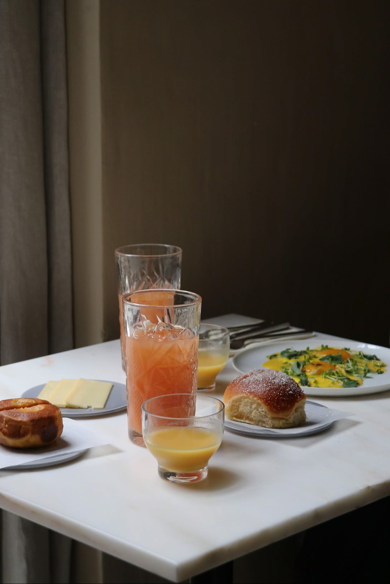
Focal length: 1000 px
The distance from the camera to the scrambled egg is 1.2m.
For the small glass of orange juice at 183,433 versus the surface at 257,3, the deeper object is the surface at 257,3.
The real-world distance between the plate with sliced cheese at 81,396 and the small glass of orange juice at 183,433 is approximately 0.2m.
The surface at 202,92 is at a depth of 1.5m.
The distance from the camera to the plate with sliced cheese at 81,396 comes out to 1.1m.
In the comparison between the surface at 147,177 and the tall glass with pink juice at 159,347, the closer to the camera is the tall glass with pink juice at 159,347.
